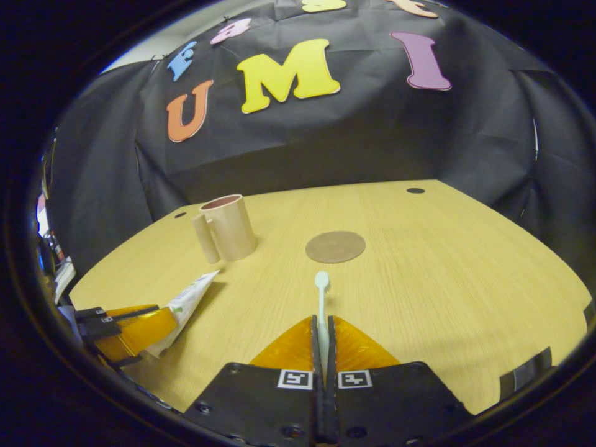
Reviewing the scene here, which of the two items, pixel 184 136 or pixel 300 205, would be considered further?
pixel 184 136

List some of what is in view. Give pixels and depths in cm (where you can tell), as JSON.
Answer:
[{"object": "desk", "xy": [454, 279], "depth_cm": 16.1}, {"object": "toothbrush", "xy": [321, 304]}]

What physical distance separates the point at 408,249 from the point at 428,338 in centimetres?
15.3

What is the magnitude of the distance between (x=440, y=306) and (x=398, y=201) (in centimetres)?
33.4

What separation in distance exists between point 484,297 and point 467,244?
0.12m

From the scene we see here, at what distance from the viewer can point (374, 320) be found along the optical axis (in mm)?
150

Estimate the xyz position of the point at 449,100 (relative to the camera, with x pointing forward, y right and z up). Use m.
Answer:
(0.357, 0.438, 0.444)

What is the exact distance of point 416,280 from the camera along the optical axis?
181mm

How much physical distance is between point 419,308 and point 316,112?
0.63 m

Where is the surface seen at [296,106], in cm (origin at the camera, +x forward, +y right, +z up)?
(54.4, -2.1, 43.0)

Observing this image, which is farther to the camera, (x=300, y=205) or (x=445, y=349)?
(x=300, y=205)

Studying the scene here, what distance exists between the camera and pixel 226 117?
62.7cm

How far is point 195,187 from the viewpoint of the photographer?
78.9 cm

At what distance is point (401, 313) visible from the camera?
147 millimetres

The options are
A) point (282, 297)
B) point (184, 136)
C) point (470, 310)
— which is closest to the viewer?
point (470, 310)

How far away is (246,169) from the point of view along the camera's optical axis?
680mm

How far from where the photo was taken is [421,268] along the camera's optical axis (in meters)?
0.20

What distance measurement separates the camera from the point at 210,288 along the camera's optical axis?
0.24 meters
